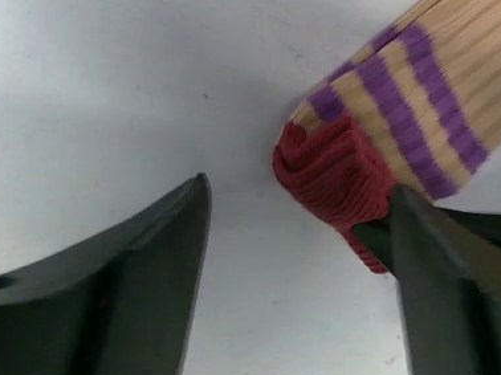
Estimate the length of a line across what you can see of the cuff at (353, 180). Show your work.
True span ≈ 3.2 cm
Opposite edges: (318, 216), (379, 155)
Span in the image = √((379 - 318)² + (216 - 155)²) = 86 px
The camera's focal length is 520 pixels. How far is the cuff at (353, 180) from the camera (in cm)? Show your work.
Depth = focal length × true span / span in the image = 520 × 3.2 / 86 = 19.3 cm
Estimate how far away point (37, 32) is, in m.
0.149
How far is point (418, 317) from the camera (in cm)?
10.8
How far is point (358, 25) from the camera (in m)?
0.193
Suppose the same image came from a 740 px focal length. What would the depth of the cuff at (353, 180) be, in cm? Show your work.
Depth = focal length × true span / span in the image = 740 × 3.2 / 86 = 27.5 cm
